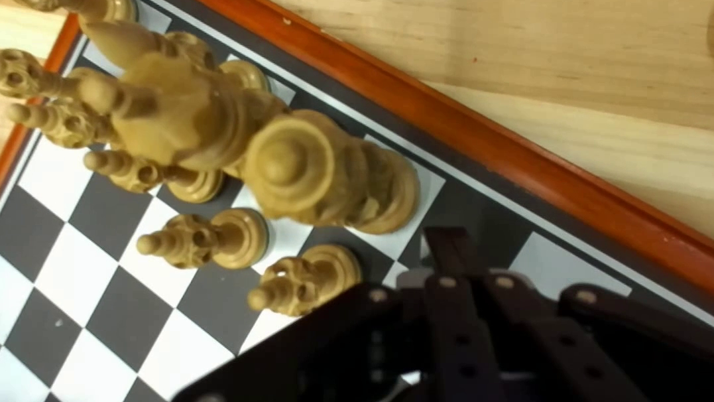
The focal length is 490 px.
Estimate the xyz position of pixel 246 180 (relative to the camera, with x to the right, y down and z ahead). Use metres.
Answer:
(-0.026, -0.005, 0.116)

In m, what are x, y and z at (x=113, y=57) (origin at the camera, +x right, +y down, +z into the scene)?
(-0.078, -0.046, 0.157)

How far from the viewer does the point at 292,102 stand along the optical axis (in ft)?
0.734

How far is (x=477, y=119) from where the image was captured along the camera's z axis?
207mm

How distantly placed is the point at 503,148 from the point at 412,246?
0.055 meters

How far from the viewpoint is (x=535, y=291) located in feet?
0.409

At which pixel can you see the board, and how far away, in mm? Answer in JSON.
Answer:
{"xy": [532, 168], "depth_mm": 196}

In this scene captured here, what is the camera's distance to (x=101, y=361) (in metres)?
0.247

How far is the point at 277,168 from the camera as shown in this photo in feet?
0.353

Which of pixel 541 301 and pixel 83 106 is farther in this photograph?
pixel 83 106

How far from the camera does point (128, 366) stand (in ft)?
0.795

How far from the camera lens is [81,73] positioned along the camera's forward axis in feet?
0.805

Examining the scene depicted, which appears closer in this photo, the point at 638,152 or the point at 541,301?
the point at 541,301

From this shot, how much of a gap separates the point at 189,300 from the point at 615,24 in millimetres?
227

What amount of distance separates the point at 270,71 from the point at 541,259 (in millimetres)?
145

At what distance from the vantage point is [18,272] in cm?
26.4

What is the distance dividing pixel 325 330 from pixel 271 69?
15.5 cm

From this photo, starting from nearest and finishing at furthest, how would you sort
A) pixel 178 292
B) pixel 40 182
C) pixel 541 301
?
pixel 541 301 < pixel 178 292 < pixel 40 182
